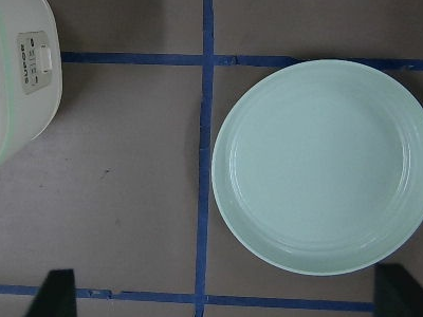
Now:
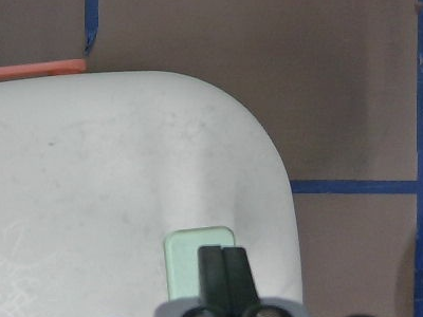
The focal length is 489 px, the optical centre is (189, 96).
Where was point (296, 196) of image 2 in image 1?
[107, 65]
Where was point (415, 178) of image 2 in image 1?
[201, 52]
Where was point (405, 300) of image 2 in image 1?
[192, 149]
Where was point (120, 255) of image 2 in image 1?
out of view
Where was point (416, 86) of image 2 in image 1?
out of view
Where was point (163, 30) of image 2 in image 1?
out of view
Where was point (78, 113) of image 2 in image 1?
out of view
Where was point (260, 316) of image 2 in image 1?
on the gripper
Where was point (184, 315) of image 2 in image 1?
on the gripper
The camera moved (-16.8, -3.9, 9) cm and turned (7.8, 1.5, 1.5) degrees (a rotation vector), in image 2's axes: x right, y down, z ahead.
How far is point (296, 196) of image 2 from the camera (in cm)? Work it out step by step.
Same point in image 1: (107, 65)
Lens distortion: small
Corrected for the turn = (107, 65) rotated by (-7.8, -1.5, -1.5) degrees = (94, 134)
Shift in x = 94 − 296 = -202 px
Pixels from centre = 94 − 189 = -95 px
Depth = (focal length × move right − pixels from centre × move ahead) / shift = (489 × (-16.8) − (-95) × 9) / (-202) = (-8215.2 − (-855)) / (-202) = -7360.2 / (-202) = 36.4 cm
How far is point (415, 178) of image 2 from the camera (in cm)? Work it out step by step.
Same point in image 1: (201, 52)
Lens distortion: small
Corrected for the turn = (201, 52) rotated by (-7.8, -1.5, -1.5) degrees = (188, 119)
Shift in x = 188 − 415 = -227 px
Pixels from centre = 188 − 189 = -1 px
Depth = (focal length × move right − pixels from centre × move ahead) / shift = (489 × (-16.8) − (-1) × 9) / (-227) = (-8215.2 − (-9)) / (-227) = -8206.2 / (-227) = 36.2 cm
